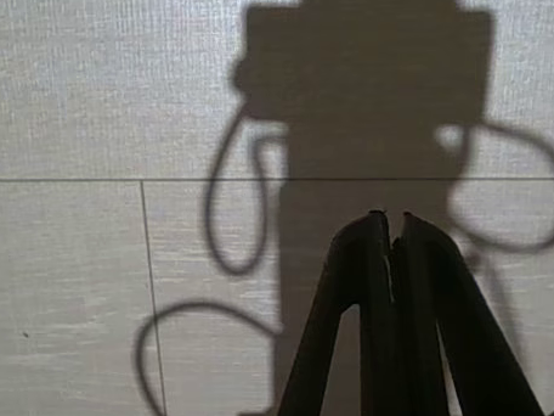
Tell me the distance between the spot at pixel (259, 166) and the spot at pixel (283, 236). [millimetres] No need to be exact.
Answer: Best guess: 44 mm.
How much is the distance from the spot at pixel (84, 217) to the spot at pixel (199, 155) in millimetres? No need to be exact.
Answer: It's about 78 mm.
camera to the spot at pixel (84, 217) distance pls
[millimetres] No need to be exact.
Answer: Maybe 463 mm.
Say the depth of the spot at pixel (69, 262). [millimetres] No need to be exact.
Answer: I'd say 473 mm.
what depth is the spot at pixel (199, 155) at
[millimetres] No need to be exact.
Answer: 445 mm from the camera.
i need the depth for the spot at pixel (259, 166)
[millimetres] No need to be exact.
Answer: I'd estimate 445 mm.
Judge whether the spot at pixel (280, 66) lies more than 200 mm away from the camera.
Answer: yes
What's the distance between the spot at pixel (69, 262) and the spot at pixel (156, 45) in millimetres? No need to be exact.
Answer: Approximately 138 mm.
